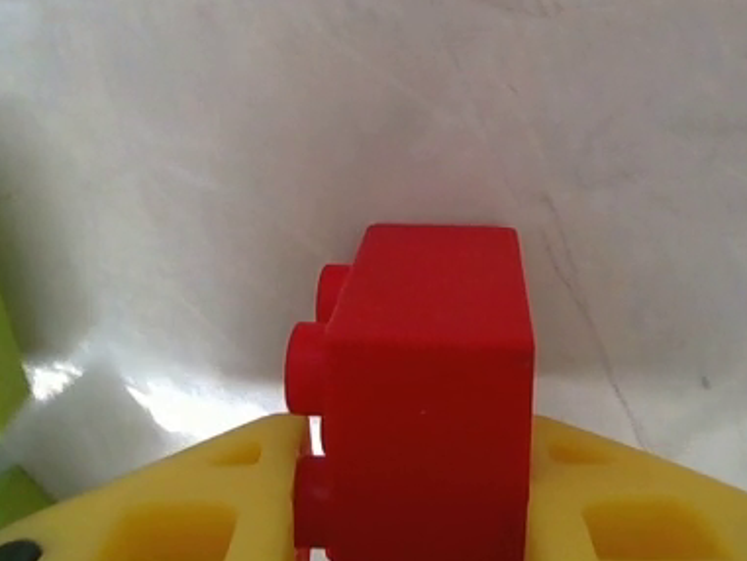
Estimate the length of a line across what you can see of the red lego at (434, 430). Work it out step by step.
True size ≈ 1.9 cm
Endpoints: (322, 430), (530, 430)
Apparent size = 530 − 322 = 208 px
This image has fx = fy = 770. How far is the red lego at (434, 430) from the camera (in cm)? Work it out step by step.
Depth = focal length × true size / apparent size = 770 × 1.9 / 208 = 7.0 cm
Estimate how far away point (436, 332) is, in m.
0.07
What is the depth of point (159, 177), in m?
0.10
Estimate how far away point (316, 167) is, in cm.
9.8
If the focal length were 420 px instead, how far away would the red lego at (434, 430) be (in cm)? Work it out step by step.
Depth = focal length × true size / apparent size = 420 × 1.9 / 208 = 3.8 cm
